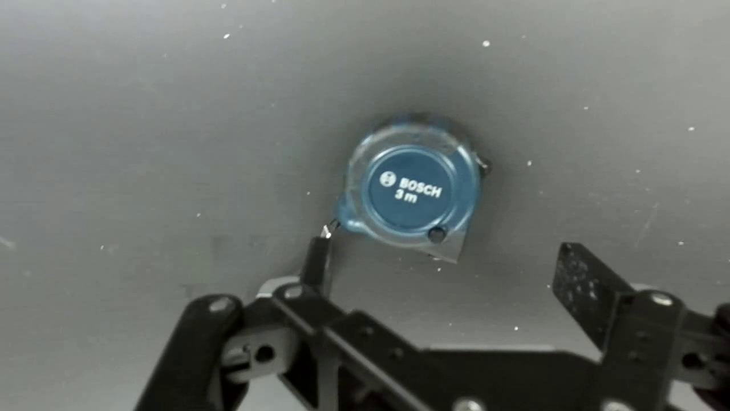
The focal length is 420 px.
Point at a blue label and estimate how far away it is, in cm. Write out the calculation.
Position in the image: (409, 187)
Edges: (392, 152), (426, 226)
Apparent size = √((426 - 392)² + (226 - 152)²) = 81 px
Real size ≈ 3.6 cm
Depth = focal length · real size / apparent size = 420 · 3.6 / 81 = 18.7 cm
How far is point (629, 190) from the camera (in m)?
0.204
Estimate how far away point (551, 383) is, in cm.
8.6
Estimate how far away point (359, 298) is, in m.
0.244
